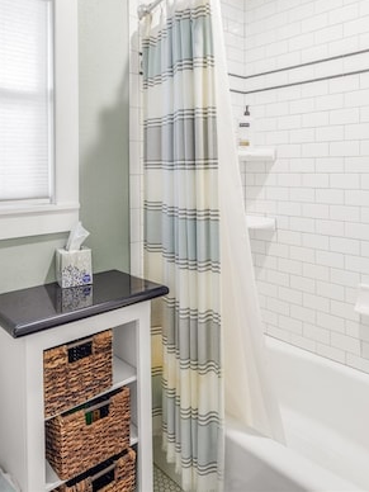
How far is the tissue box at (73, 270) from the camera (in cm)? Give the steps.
Opposite edges: (73, 250), (73, 287)
Real size ≈ 15.3 cm
Size in the image = 287 − 250 = 37 px
Focal length ≈ 390 px
Distance = focal length × real size / size in the image = 390 × 15.3 / 37 = 161.3 cm
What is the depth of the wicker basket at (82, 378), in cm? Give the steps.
Opposite edges: (111, 330), (46, 416)
Real size ≈ 38.2 cm
Size in the image = √((111 − 46)² + (416 − 330)²) = 108 px
Distance = focal length × real size / size in the image = 390 × 38.2 / 108 = 137.9 cm
